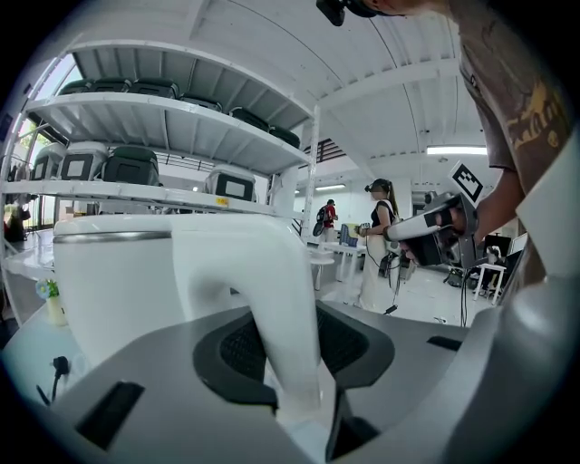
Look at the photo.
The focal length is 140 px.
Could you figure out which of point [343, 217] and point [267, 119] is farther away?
Point [343, 217]

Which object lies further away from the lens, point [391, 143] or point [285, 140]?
Point [391, 143]

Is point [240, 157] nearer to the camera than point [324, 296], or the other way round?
Point [240, 157]

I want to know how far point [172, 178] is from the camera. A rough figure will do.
About 4.3 metres

